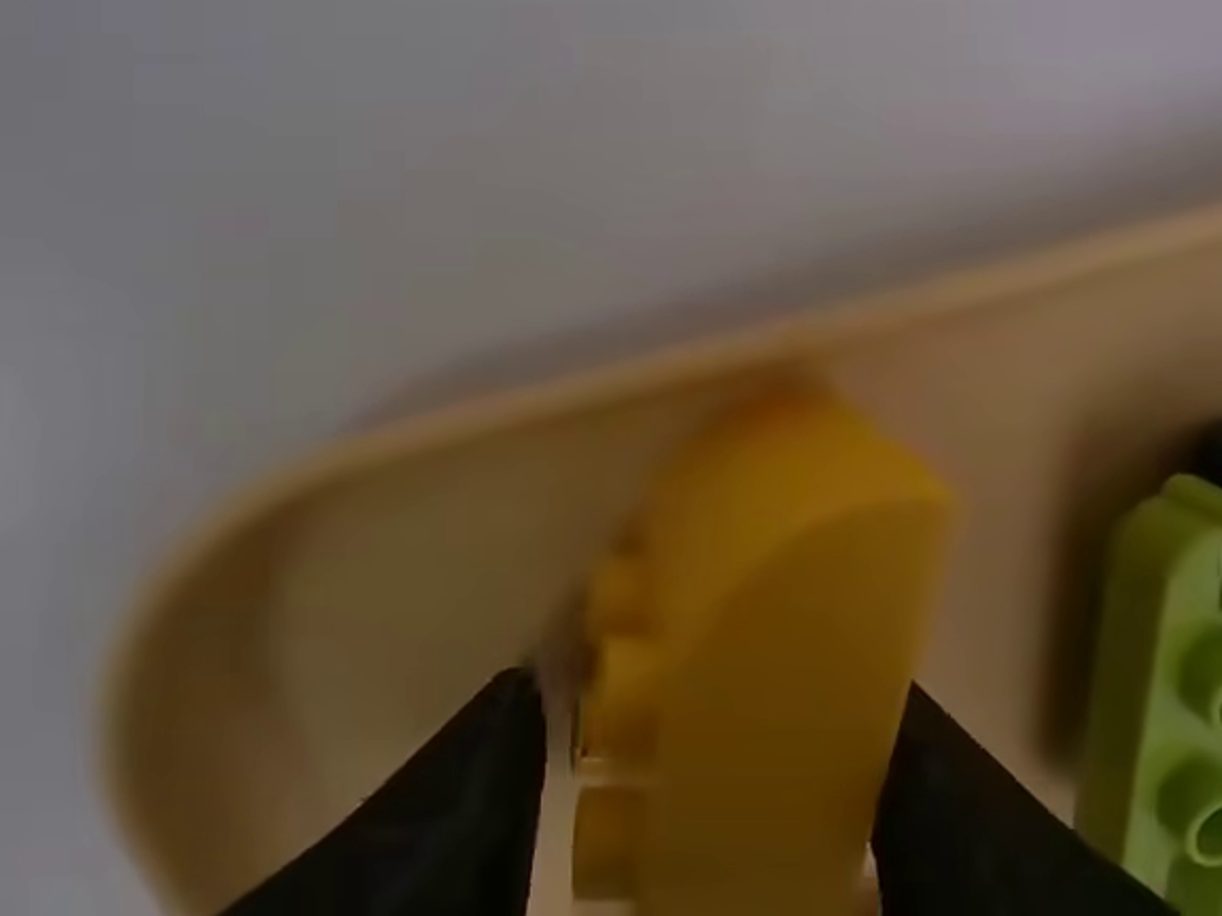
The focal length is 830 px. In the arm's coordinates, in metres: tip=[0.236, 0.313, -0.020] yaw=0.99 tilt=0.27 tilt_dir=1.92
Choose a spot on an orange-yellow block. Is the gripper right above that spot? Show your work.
Orange-yellow block: at (786, 681)
Going straight down, the gripper lands at: (699, 715)
Gap right in the image ≈ 0.004 m
Gap up in the image ≈ 0.018 m
Image right, in the arm's axes = (cos(yaw), sin(yaw)) = (cos(0.99), sin(0.99)) = (0.549, 0.836)
Image up, in the arm's axes = (-sin(yaw), cos(yaw)) = (-0.836, 0.549)
Move = gap right * image right + gap up * image up = 0.004 * (0.549, 0.836) + 0.018 * (-0.836, 0.549) = (-0.013, 0.013) m
Goal = tip + move = (0.236, 0.313) + (-0.013, 0.013) = (0.223, 0.326) m
Distance to move = sqrt((-0.013)^2 + 0.013^2) = 0.018 m
Lined up (within 0.02 m)? 0.018 < 0.02, so yes
